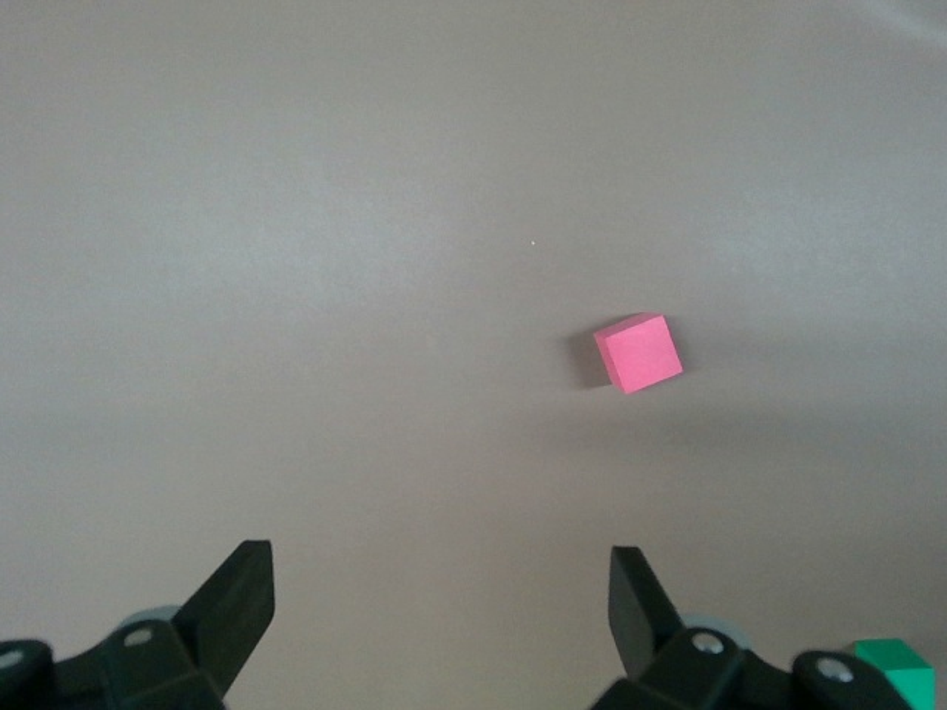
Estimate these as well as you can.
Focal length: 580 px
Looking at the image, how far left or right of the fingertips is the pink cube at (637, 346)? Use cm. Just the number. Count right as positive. +16.1
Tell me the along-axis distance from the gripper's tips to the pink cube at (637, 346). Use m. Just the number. 0.386
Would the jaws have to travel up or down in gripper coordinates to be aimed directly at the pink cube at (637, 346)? up
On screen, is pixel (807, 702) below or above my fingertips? below
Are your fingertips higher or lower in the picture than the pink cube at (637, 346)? lower
